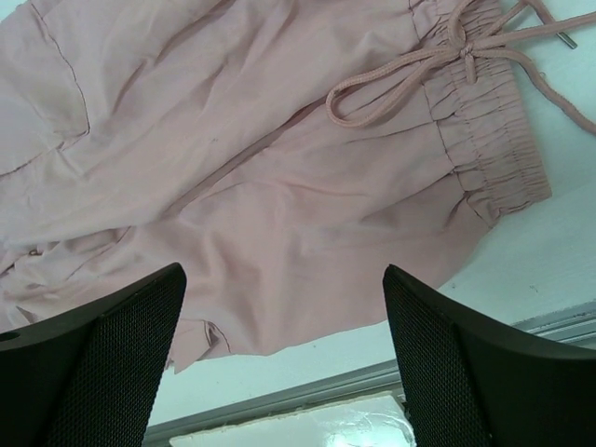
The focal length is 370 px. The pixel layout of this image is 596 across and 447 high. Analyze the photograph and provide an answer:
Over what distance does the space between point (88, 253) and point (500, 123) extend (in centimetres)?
43.4

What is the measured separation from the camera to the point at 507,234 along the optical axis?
26.1 cm

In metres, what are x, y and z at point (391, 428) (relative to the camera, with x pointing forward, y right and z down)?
(0.384, 0.099, 0.212)

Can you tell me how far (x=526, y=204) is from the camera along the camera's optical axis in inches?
9.77

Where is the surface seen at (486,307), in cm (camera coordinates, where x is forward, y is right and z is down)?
(29.1, 15.1, 6.3)

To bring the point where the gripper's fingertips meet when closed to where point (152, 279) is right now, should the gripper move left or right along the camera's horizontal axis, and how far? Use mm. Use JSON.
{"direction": "left", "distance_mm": 43}

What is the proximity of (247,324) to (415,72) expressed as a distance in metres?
0.26

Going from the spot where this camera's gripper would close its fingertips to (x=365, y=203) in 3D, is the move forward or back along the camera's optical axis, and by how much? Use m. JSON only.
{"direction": "forward", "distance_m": 0.113}

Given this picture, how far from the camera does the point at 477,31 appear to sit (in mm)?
219

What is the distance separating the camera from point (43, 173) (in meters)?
0.40

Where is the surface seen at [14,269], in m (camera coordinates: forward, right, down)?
(0.481, -0.379, 0.054)

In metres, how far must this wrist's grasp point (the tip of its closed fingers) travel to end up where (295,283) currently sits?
0.17

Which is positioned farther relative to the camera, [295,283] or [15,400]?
[295,283]

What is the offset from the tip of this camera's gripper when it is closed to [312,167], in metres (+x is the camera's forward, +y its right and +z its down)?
(0.124, 0.017, -0.063)

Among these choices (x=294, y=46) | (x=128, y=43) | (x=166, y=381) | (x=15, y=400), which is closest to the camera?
(x=15, y=400)

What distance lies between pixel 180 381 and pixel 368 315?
329mm

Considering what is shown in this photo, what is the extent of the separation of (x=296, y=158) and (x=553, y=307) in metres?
0.22

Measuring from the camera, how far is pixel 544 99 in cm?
22.0

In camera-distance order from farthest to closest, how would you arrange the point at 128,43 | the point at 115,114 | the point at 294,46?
the point at 115,114 → the point at 128,43 → the point at 294,46

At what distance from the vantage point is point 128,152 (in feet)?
1.14

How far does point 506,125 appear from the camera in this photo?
0.766ft

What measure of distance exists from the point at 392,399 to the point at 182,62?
0.37 m

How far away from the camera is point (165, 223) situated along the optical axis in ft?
1.19

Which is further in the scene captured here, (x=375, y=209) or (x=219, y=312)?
(x=219, y=312)

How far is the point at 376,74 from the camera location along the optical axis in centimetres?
24.7

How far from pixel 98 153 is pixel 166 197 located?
107 mm

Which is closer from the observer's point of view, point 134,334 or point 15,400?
point 15,400
